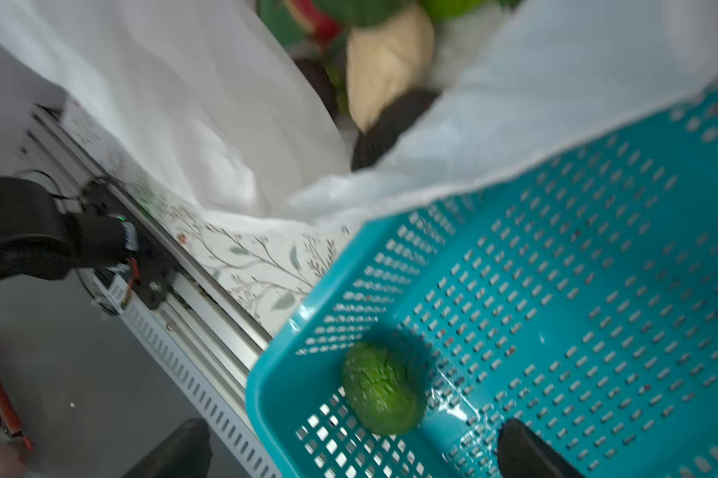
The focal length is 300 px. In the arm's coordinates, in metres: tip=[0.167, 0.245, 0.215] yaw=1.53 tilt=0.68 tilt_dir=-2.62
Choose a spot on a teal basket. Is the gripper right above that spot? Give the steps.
Teal basket: pixel (629, 281)
Going straight down, the gripper lands at: (436, 346)
Offset right in the image ≈ 0.133 m
Offset up in the image ≈ 0.049 m
Image right, in the arm's axes = (cos(yaw), sin(yaw)) = (cos(1.53), sin(1.53)) = (0.041, 0.999)
Image up, in the arm's axes = (-sin(yaw), cos(yaw)) = (-0.999, 0.041)
Move = offset right · image right + offset up · image up = 0.133 · (0.041, 0.999) + 0.049 · (-0.999, 0.041) = (-0.043, 0.135) m
Goal = tip + move = (0.167, 0.245) + (-0.043, 0.135) = (0.124, 0.380) m
Length of the move = √((-0.043)² + 0.135²) = 0.142 m
Lined up (within 0.02 m)? 0.142 ≥ 0.02, so no
